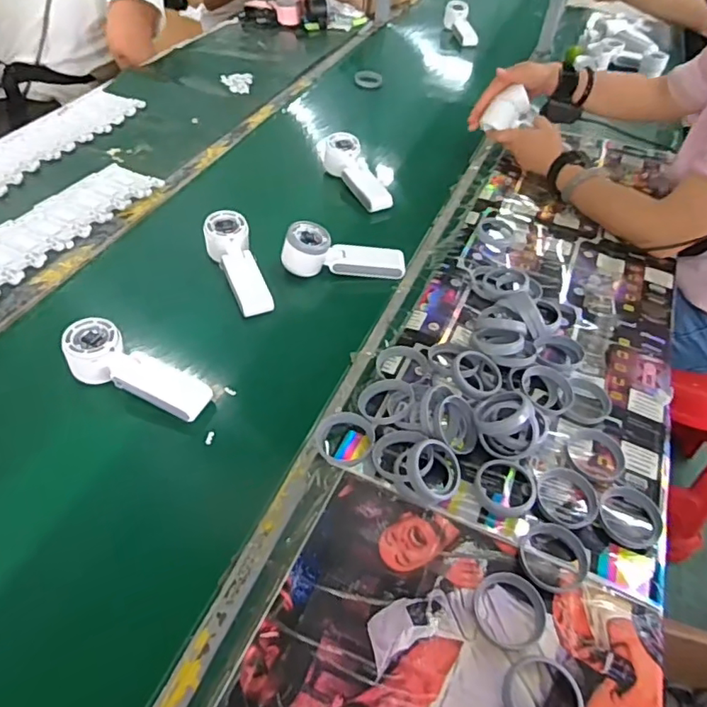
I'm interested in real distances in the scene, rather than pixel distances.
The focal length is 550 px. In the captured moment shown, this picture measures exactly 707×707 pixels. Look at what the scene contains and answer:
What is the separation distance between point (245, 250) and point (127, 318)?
17.5 centimetres

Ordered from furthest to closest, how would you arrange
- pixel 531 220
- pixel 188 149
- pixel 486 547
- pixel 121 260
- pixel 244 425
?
pixel 188 149 → pixel 531 220 → pixel 121 260 → pixel 244 425 → pixel 486 547

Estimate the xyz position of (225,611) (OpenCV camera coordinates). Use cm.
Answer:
(-10.5, 21.3, 45.3)

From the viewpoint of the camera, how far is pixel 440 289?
729mm

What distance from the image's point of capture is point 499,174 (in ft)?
3.08

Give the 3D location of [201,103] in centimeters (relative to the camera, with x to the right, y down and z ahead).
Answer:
(-29.0, -47.7, 104.9)

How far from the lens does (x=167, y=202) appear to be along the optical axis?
0.86 meters

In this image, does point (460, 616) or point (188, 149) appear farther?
point (188, 149)

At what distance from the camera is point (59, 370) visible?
61.6 cm

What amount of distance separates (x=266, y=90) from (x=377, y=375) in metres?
0.76

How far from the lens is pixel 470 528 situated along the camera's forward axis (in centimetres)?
51.4

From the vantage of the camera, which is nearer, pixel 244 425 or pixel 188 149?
pixel 244 425

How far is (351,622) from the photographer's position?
451 millimetres

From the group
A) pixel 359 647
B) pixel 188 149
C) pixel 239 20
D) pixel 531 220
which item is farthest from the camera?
pixel 239 20

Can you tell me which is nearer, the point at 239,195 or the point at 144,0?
the point at 239,195

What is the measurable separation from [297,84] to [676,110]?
0.71 metres

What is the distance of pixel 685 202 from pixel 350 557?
65.3cm

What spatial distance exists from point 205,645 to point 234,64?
3.895ft

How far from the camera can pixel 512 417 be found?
0.55 metres

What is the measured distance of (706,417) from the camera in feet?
3.30

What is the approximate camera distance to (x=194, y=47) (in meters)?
1.27

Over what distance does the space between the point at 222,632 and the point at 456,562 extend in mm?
206

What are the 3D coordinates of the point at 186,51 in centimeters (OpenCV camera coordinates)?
(-38.4, -69.5, 126.3)
